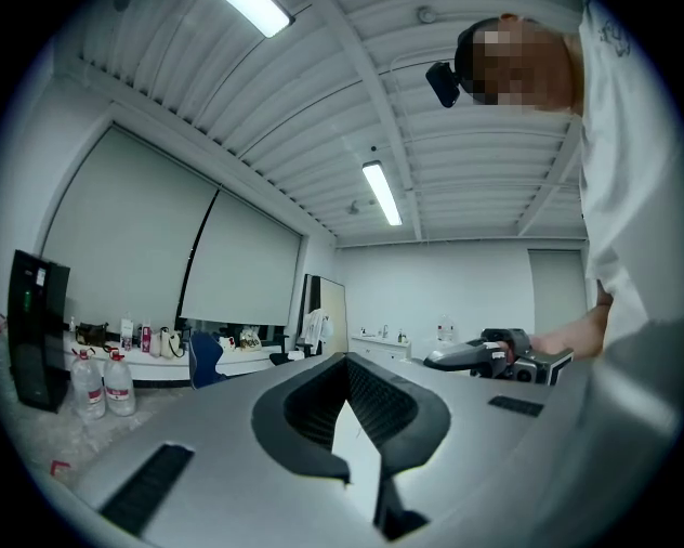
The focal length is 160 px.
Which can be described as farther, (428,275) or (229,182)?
(428,275)

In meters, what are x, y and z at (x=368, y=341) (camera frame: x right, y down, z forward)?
(0.488, 1.251, 2.869)

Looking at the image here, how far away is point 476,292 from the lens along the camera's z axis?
8.299 ft

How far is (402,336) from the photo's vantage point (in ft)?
9.354

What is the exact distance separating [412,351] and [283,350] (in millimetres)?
2344

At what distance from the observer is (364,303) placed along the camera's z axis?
11.703ft

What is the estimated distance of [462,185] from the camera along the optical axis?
71.19 inches

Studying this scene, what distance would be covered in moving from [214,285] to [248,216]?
1.221m

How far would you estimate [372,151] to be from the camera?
1.606 metres

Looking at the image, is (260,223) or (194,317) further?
(260,223)

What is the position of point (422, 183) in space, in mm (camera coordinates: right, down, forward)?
(1129, -1271, 1987)

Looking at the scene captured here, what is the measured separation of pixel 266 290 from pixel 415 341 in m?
2.879

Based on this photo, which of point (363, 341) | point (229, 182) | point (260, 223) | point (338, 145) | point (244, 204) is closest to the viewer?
point (338, 145)

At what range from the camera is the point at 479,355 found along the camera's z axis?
157 mm

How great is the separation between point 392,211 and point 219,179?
250.4 centimetres

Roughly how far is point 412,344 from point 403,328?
36.6 cm

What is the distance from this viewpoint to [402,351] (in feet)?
8.461

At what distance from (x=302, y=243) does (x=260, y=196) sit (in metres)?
1.324

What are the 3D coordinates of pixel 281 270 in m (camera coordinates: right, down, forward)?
(-1.127, -0.071, 2.968)

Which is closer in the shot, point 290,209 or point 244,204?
point 244,204

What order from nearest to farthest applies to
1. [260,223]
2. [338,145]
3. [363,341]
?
[338,145] < [260,223] < [363,341]

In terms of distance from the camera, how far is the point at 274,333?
3144 millimetres

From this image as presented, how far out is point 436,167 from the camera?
166.2 centimetres
